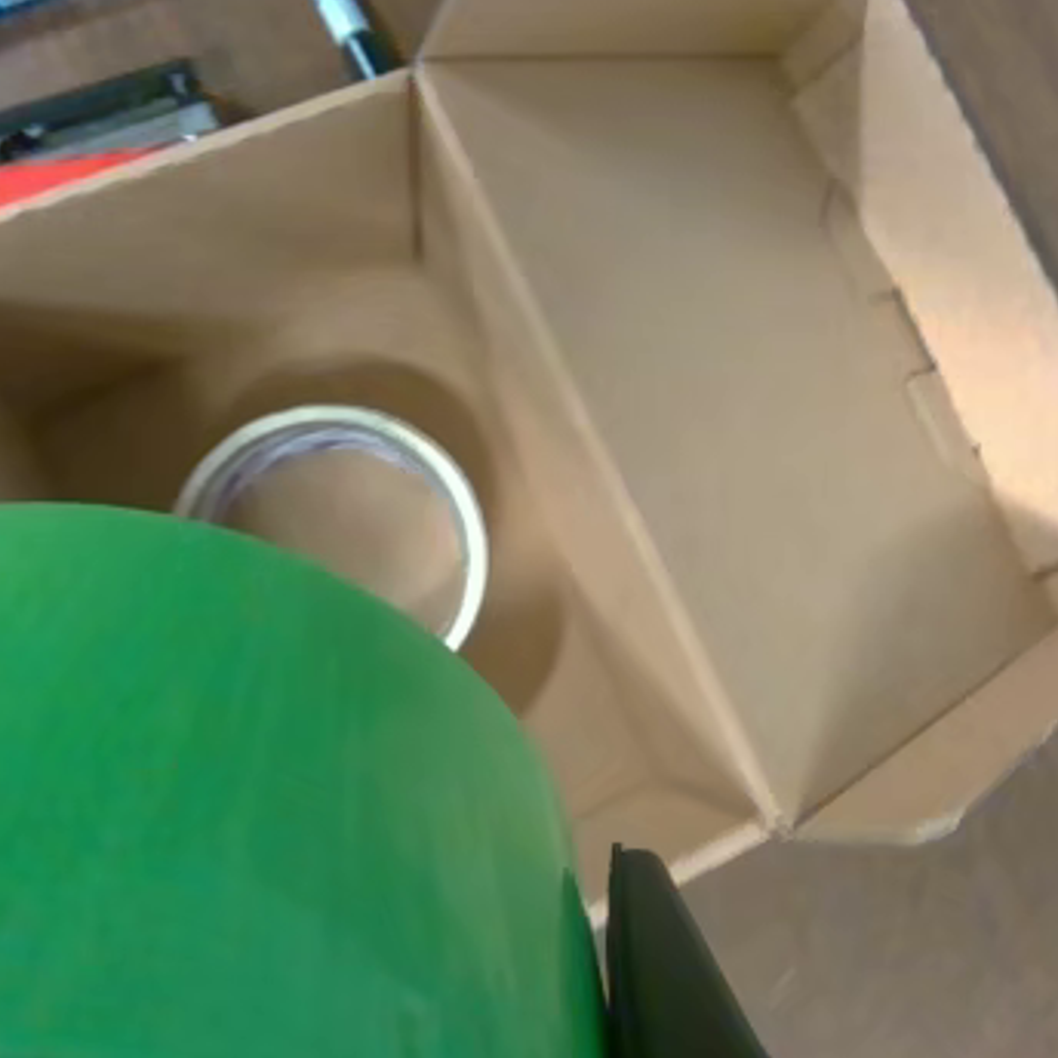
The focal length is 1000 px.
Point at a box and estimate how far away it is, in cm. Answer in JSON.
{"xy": [665, 324], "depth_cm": 24.7}
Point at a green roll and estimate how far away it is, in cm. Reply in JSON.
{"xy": [53, 813], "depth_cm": 5.6}
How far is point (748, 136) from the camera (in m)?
0.30
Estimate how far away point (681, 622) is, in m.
0.22
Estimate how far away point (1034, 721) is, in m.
0.23
